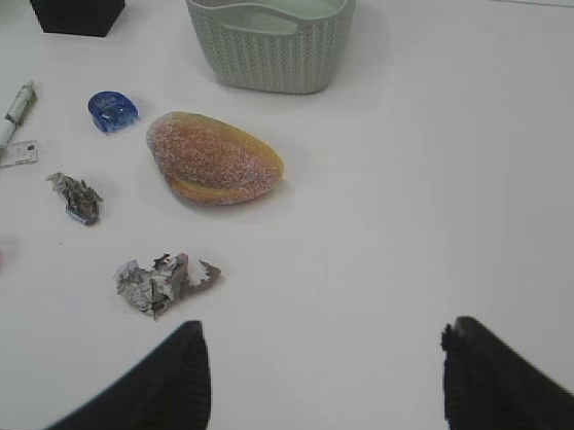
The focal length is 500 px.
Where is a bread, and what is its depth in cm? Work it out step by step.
Pixel: (215, 156)
Edges: (147, 141), (277, 184)
Span in pixels = √((277 − 147)² + (184 − 141)²) = 137 px
Physical span ≈ 10.7 cm
Distance from the camera = focal length × physical span ÷ span in pixels = 500 × 10.7 ÷ 137 = 39.1 cm
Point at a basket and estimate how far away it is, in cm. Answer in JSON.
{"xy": [273, 42], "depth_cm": 44.9}
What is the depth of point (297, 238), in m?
0.41
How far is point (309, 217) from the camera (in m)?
0.42
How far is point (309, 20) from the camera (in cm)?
42.9
